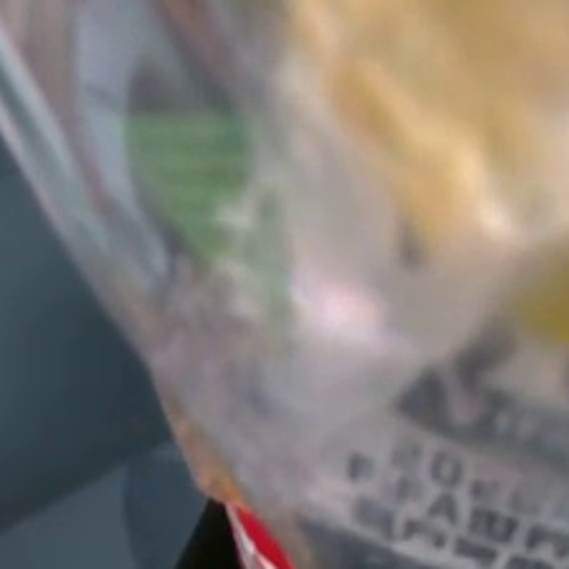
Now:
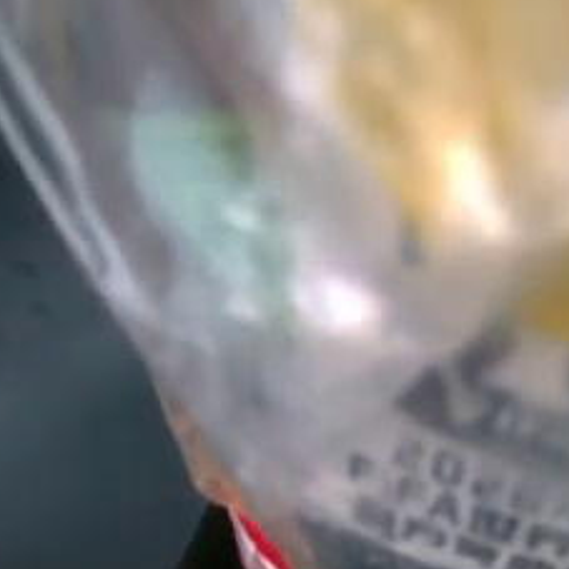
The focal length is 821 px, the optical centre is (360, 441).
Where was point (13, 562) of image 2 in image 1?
[26, 348]
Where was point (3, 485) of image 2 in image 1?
[23, 273]
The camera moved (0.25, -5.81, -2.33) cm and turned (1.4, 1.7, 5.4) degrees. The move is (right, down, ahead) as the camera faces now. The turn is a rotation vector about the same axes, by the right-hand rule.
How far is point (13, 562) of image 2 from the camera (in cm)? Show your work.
Same point in image 1: (26, 348)
Lens distortion: small
Without the rotation = (26, 348) rotated by (-1.4, -1.7, -5.4) degrees = (-8, 400)
Shift in y = 400 − 562 = -162 px
Pixels from centre = 400 − 441 = -41 px
Depth = (focal length × move down − pixels from centre × move ahead) ÷ shift = (821 × (-5.81) − (-41) × (-2.33)) ÷ (-162) = (-4770.01 − 95.53) ÷ (-162) = -4865.54 ÷ (-162) = 30.0 cm
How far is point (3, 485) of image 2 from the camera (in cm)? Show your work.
Same point in image 1: (23, 273)
Lens distortion: small
Without the rotation = (23, 273) rotated by (-1.4, -1.7, -5.4) degrees = (-18, 326)
Shift in y = 326 − 485 = -159 px
Pixels from centre = 326 − 441 = -115 px
Depth = (focal length × move down − pixels from centre × move ahead) ÷ shift = (821 × (-5.81) − (-115) × (-2.33)) ÷ (-159) = (-4770.01 − 267.95) ÷ (-159) = -5037.96 ÷ (-159) = 31.7 cm
